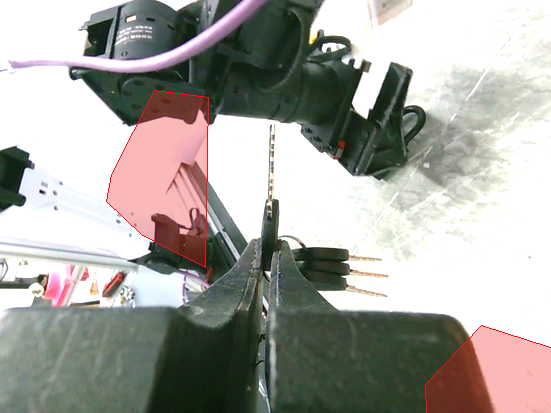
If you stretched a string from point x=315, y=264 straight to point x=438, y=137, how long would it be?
Approximately 193 millimeters.
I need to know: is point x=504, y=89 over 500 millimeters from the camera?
No.
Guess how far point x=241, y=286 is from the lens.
Point x=241, y=286 sits about 92 millimeters away.
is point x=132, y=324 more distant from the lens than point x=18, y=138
No.
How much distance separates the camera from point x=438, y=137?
The depth is 365 millimeters.
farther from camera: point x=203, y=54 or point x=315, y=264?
Point x=315, y=264 is farther.
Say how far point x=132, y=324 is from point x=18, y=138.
I get 326 millimeters.
